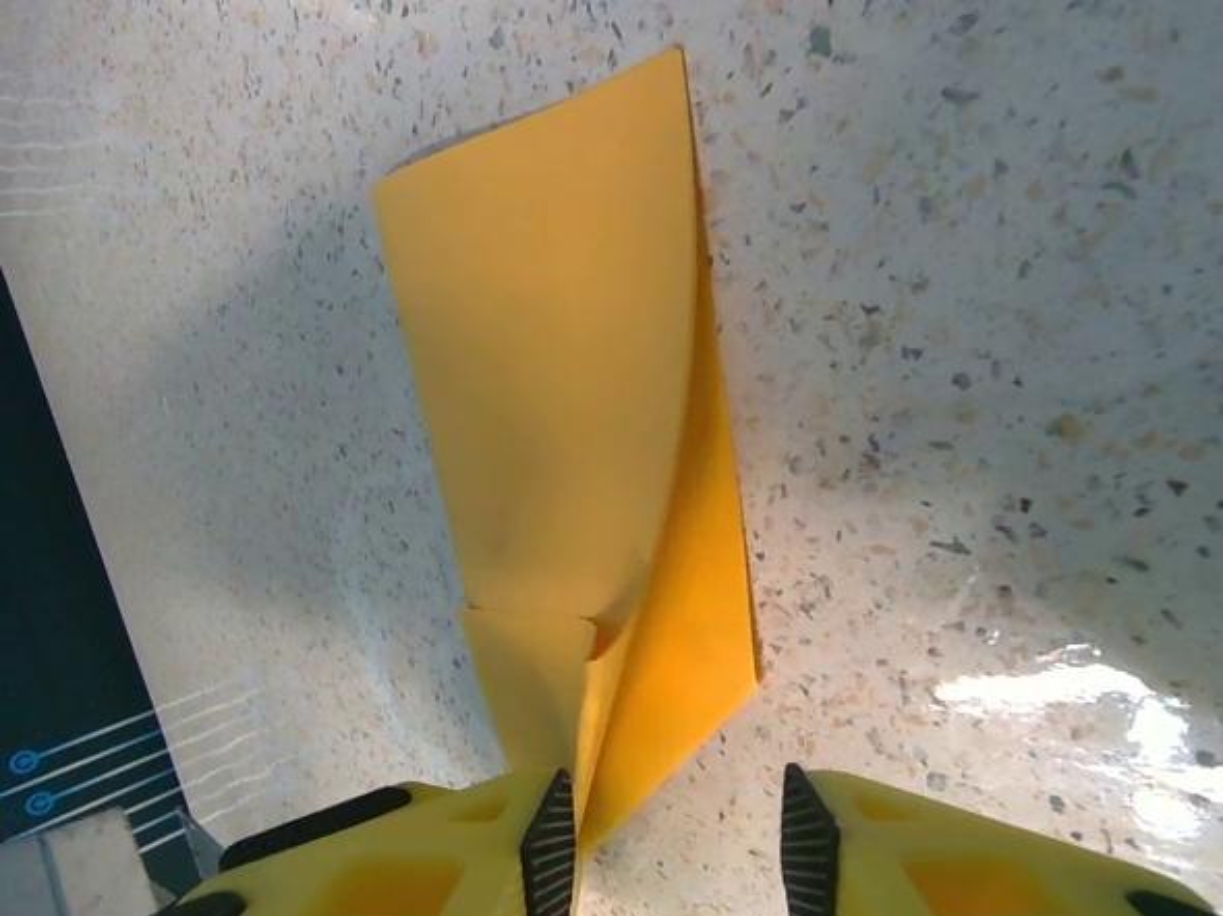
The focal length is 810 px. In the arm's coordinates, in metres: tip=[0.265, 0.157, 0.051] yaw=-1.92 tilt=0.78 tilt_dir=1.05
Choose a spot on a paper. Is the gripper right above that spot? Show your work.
Paper: pixel (560, 413)
Where the gripper would land: (885, 660)
Error right in the image ≈ -0.075 m
Error up in the image ≈ 0.027 m
Image right, in the arm's axes = (cos(yaw), sin(yaw)) = (cos(-1.92), sin(-1.92)) = (-0.342, -0.940)
Image up, in the arm's axes = (-sin(yaw), cos(yaw)) = (0.940, -0.342)
Move = error right · image right + error up · image up = -0.075 · (-0.342, -0.940) + 0.027 · (0.940, -0.342) = (0.051, 0.061) m
Goal = tip + move = (0.265, 0.157) + (0.051, 0.061) = (0.316, 0.218) m
Distance to move = √(0.051² + 0.061²) = 0.080 m
Lined up (within 0.02 m)? 0.080 ≥ 0.02, so no
